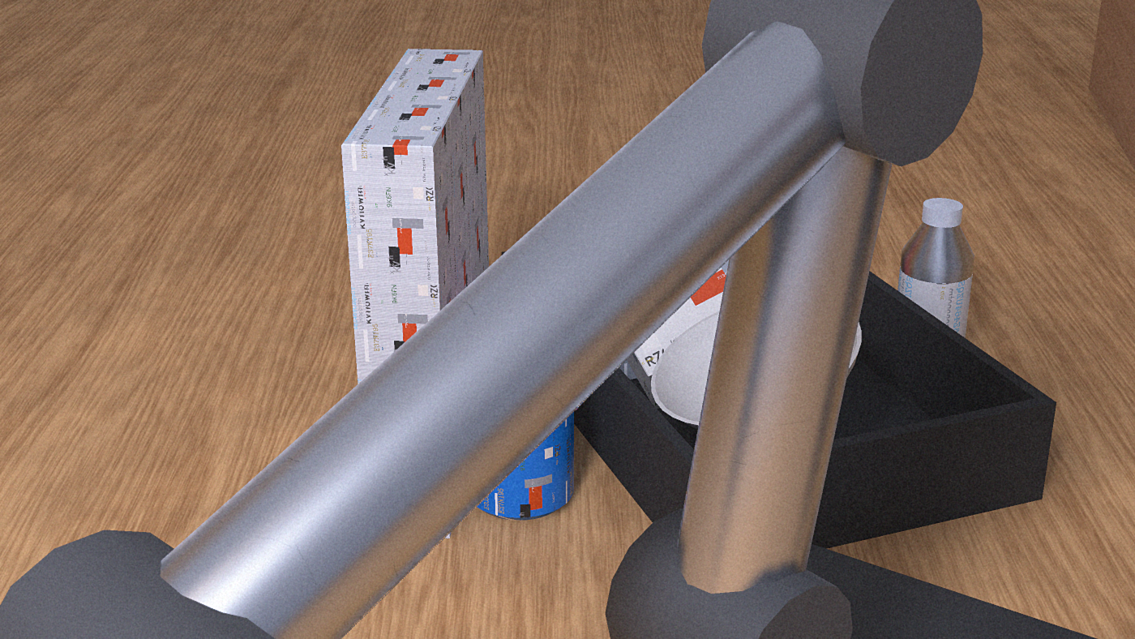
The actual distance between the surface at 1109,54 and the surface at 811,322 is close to 138.4 centimetres.
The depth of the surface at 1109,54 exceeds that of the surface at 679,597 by 118.8 centimetres.
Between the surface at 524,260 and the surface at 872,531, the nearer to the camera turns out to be the surface at 524,260.
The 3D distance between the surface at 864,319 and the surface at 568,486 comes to 31.9 centimetres.
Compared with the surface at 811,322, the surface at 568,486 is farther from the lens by 46.0 centimetres.
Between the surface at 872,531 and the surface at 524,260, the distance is 57.7 centimetres.
